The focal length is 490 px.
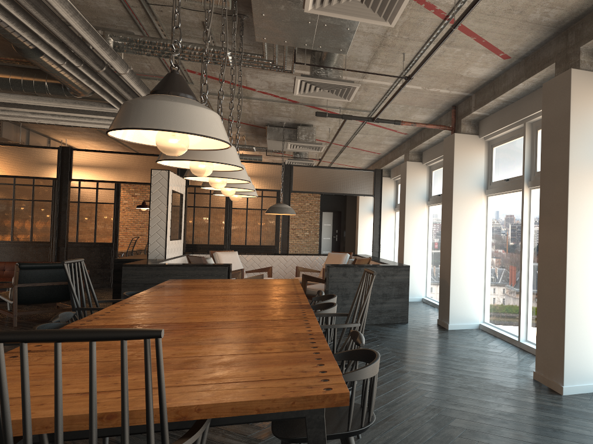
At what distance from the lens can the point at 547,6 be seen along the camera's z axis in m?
3.46

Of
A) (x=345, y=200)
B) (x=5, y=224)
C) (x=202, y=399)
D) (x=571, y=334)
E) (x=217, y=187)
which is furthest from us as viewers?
(x=345, y=200)

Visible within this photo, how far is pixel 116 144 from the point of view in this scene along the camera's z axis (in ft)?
41.1

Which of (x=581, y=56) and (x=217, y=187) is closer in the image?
(x=217, y=187)

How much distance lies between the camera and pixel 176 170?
36.0ft

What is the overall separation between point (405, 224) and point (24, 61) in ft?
18.8

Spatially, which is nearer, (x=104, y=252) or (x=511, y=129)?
(x=511, y=129)

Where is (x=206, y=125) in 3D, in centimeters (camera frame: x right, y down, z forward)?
(-27, -31, 173)

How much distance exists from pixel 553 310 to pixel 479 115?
321cm

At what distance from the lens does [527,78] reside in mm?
4479

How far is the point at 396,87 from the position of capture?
19.7 ft

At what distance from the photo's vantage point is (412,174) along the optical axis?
911 centimetres

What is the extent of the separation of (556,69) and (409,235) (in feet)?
17.7

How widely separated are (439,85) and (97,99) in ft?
16.4

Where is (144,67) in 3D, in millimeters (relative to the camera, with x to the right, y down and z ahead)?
(-1641, -1764, 6402)

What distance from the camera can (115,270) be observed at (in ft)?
26.0

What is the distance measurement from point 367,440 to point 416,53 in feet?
11.9

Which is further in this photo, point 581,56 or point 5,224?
point 5,224

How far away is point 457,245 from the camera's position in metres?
6.29

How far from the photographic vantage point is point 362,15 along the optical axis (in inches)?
130

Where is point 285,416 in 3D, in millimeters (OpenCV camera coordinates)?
(-30, 646, 1700)

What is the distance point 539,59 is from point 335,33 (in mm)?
1962

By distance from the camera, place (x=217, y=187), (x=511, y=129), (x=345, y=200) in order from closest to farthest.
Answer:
(x=217, y=187) → (x=511, y=129) → (x=345, y=200)
